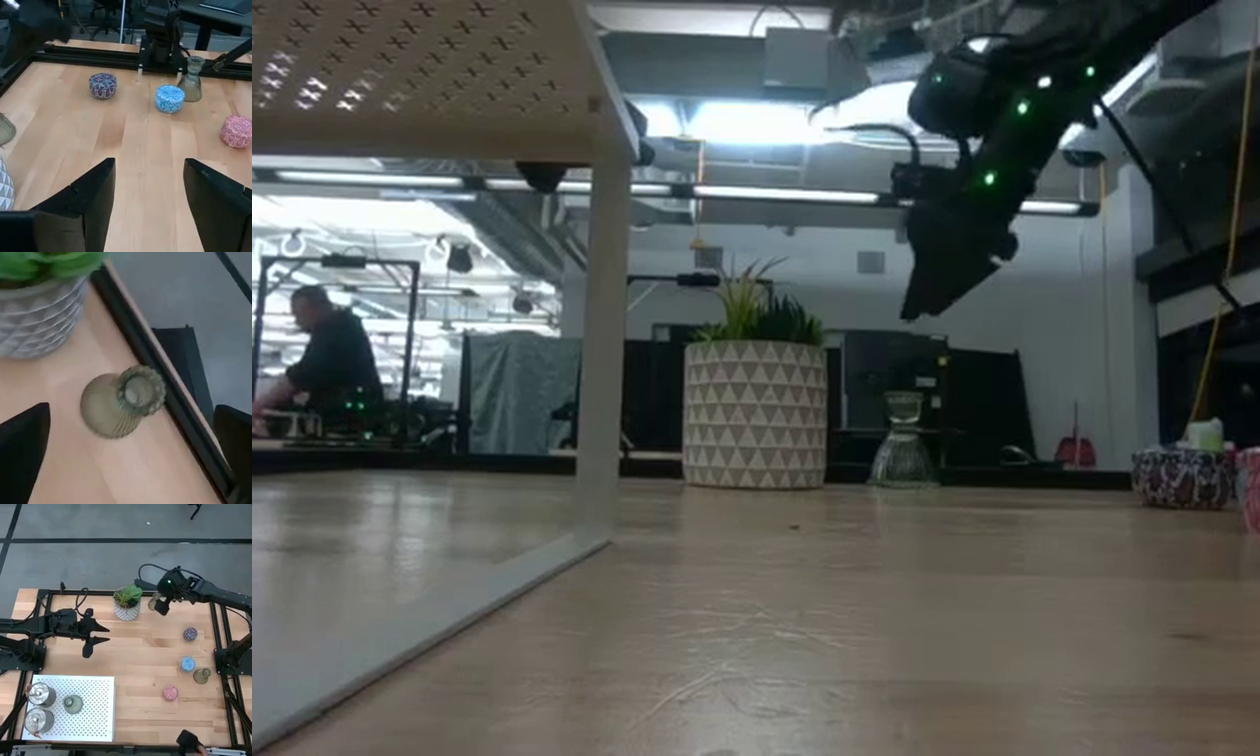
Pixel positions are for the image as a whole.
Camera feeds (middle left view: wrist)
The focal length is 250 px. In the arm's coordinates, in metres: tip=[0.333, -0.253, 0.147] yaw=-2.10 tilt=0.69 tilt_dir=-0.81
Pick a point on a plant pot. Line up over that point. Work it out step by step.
Plant pot: pixel (11, 311)
Going straight down, the gripper lands at: (86, 436)
Offset right in the image ≈ -0.065 m
Offset up in the image ≈ 0.069 m
Image right, in the arm's axes = (cos(yaw), sin(yaw)) = (cos(-2.10), sin(-2.10)) = (-0.505, -0.863)
Image up, in the arm's axes = (-sin(yaw), cos(yaw)) = (0.863, -0.505)
Move = offset right × image right + offset up × image up = -0.065 × (-0.505, -0.863) + 0.069 × (0.863, -0.505) = (0.092, 0.021) m
Goal = tip + move = (0.333, -0.253) + (0.092, 0.021) = (0.425, -0.232) m
Length of the move = √(0.092² + 0.021²) = 0.094 m
Lined up already (within 0.02 m)? 0.094 ≥ 0.02, so no
